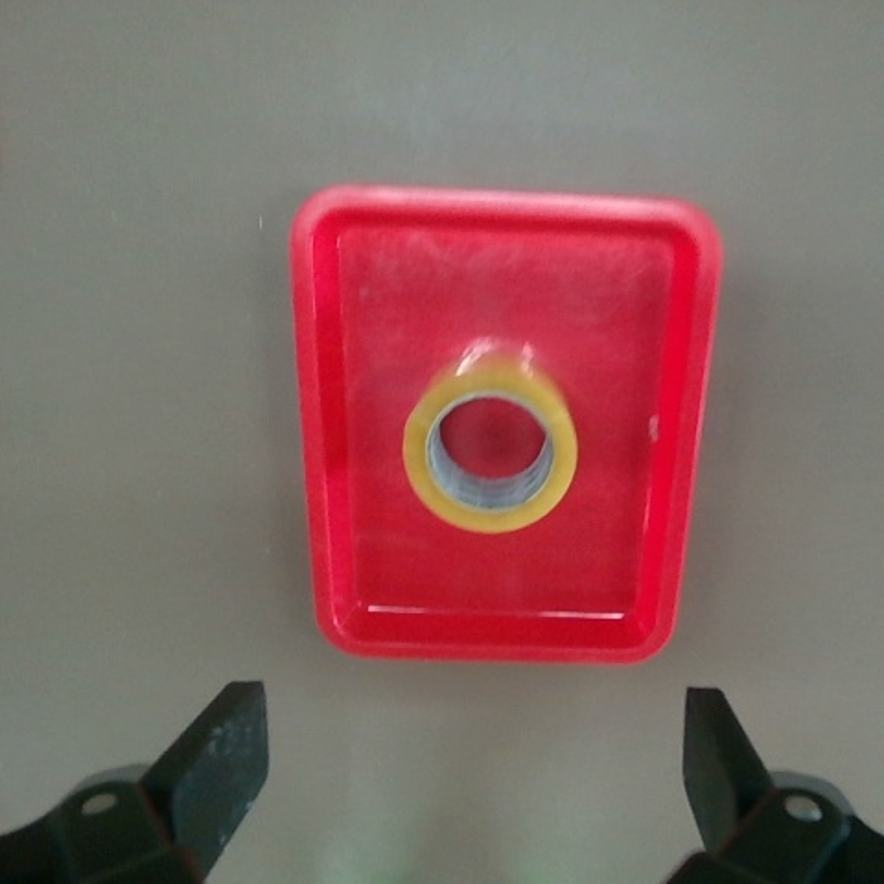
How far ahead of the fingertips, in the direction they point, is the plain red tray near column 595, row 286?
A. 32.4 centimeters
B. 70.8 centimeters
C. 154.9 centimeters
A.
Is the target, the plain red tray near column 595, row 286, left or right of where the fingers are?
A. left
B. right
B.
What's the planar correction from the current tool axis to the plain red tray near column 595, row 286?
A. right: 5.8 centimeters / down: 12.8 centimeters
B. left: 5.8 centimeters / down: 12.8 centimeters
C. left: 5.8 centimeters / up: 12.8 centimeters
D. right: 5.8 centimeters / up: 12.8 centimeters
D.
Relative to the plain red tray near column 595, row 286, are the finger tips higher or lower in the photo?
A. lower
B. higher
A.
